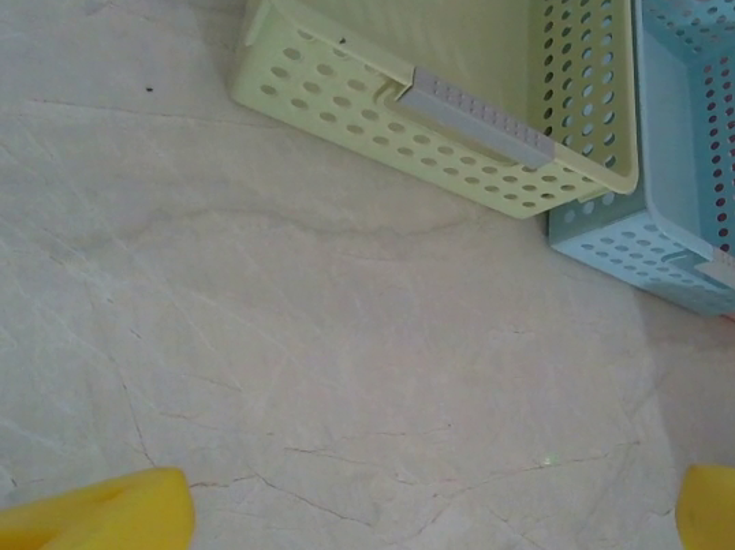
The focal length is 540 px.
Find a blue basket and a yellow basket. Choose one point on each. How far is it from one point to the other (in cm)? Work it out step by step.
Blue basket: at (724, 73), depth ≈ 50.5 cm
Yellow basket: at (481, 78), depth ≈ 35.6 cm
Gap in the image plane ≈ 25.5 cm
Depth gap = 50.5 - 35.6 = 14.9 cm
Straight-line distance = √(gap in the image plane² + depth gap²) = √(25.5² + 14.9²) = 29.5 cm
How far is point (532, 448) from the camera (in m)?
0.31
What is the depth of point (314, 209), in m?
0.27
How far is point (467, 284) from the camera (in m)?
0.31
